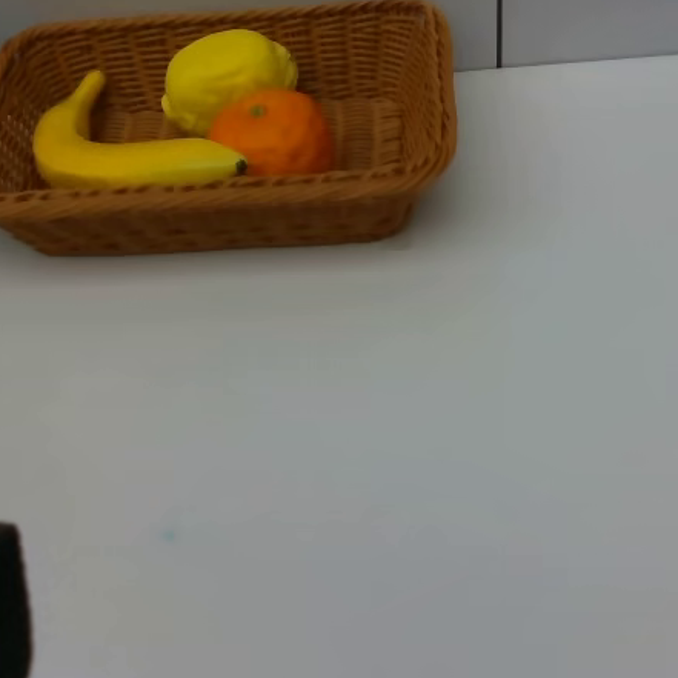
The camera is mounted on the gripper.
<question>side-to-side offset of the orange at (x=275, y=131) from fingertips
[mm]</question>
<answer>Left by 56 mm</answer>
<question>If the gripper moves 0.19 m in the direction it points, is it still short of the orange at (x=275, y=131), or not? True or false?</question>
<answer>True</answer>
